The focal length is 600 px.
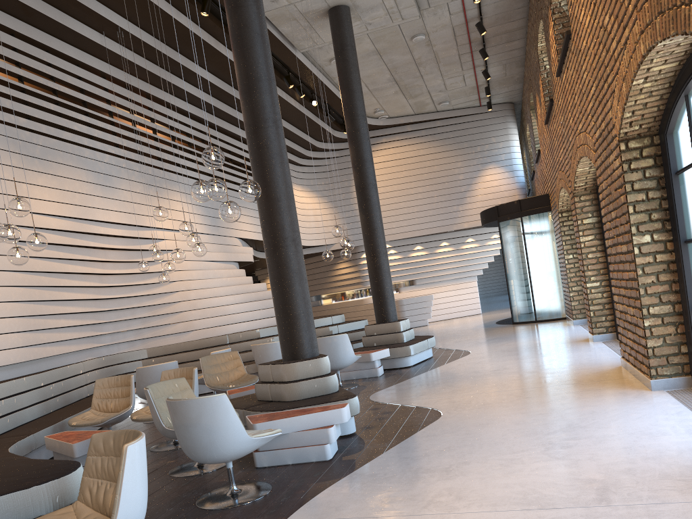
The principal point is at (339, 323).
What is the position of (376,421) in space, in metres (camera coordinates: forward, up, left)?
(5.84, -0.95, -0.36)

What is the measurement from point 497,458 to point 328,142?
48.4 ft

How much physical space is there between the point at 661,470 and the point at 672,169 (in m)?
2.78

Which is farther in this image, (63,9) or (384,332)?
(384,332)

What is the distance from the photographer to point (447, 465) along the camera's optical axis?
13.3 feet

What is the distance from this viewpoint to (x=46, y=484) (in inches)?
121

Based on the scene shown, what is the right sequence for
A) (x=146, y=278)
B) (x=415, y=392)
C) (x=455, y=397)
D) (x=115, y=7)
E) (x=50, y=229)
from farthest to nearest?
(x=146, y=278), (x=115, y=7), (x=50, y=229), (x=415, y=392), (x=455, y=397)

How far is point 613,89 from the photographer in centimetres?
508

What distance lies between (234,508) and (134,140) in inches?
305

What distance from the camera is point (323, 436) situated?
4.70m

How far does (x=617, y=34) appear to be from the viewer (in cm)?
465

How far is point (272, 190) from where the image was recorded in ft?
18.8

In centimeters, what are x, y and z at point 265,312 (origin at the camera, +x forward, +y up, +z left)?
(1157, 22, 143)

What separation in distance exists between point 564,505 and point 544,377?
12.5ft

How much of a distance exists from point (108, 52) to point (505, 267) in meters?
9.23

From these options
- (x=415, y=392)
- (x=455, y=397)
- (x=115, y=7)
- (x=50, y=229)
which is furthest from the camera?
(x=115, y=7)

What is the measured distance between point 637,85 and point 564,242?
24.3ft

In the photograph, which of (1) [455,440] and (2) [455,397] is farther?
(2) [455,397]

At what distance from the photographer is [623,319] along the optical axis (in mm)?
6184

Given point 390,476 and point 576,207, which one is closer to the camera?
point 390,476

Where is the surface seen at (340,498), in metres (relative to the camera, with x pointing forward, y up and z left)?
(3.74, -1.09, -0.01)

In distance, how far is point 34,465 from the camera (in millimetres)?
3516

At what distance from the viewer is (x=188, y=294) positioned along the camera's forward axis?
10587mm
